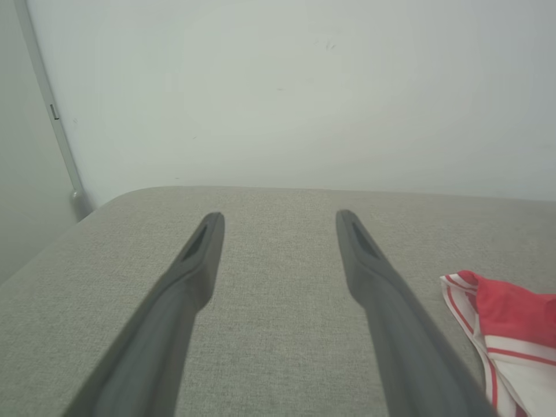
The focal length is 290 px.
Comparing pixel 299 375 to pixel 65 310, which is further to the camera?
pixel 65 310

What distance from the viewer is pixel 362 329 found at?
0.255 meters

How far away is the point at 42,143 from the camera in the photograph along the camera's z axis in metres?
0.675

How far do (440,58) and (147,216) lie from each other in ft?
2.129

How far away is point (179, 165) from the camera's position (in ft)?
2.449

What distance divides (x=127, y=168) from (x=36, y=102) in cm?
23.6

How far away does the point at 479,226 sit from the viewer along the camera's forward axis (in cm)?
39.9

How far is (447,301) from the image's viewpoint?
276 millimetres

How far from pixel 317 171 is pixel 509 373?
55.4 centimetres

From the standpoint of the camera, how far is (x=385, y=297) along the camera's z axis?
0.224ft

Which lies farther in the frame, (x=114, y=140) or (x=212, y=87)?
(x=114, y=140)

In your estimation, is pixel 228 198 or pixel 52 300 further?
pixel 228 198

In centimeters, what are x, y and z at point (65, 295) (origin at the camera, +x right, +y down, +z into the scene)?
(-22.2, 9.1, 30.5)

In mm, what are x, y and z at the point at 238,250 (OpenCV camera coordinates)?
(-47, 51, 354)

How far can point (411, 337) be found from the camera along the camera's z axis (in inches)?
2.32

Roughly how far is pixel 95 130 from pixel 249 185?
0.411 metres

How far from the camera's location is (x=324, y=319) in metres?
0.264
